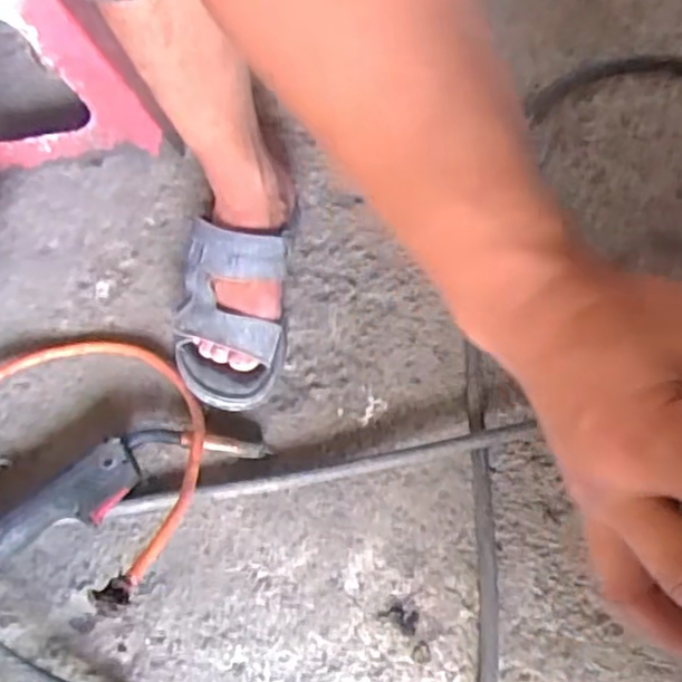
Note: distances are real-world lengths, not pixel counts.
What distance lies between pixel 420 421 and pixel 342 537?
137mm

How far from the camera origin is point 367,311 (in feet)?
2.621

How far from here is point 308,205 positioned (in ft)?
2.794

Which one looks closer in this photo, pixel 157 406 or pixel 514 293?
pixel 514 293

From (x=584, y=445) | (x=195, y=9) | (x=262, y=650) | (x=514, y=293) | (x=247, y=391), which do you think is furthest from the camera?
(x=247, y=391)

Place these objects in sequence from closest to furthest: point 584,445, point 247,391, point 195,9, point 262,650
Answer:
1. point 584,445
2. point 195,9
3. point 262,650
4. point 247,391

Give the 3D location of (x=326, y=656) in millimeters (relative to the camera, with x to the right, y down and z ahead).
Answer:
(-14, 281, 648)

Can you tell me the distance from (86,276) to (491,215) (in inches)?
25.74

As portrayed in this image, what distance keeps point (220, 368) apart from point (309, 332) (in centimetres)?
10.3

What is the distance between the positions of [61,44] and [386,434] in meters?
0.477

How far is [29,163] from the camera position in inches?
34.48

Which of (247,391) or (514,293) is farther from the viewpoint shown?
(247,391)

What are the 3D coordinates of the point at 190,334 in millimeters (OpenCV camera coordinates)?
(-139, -2, 747)

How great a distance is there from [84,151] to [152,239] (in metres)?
0.115

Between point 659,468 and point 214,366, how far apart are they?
57.3cm

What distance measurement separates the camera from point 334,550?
26.99 inches

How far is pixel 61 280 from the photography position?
0.841 meters

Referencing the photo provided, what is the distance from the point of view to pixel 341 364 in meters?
0.774

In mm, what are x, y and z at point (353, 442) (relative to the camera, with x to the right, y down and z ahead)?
(13, 99, 732)

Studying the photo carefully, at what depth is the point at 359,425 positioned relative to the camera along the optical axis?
0.740 m

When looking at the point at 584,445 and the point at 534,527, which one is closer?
the point at 584,445

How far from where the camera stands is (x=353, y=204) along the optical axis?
0.844m

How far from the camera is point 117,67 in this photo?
834 mm
